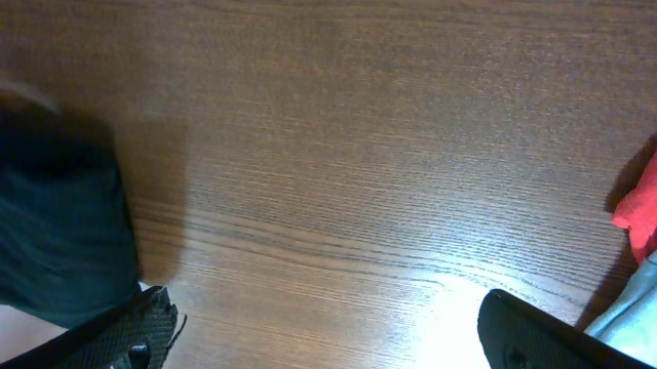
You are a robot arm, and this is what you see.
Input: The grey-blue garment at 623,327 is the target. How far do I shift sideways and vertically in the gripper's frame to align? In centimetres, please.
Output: right 19.0 / down 10.1
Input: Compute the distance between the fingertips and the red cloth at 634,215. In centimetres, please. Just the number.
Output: 20.6
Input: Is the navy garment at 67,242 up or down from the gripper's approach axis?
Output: down
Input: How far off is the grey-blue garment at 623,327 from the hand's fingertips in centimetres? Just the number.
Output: 23.1
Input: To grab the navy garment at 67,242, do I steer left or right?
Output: left
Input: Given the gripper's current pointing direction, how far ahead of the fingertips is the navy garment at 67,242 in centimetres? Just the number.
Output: 11.8
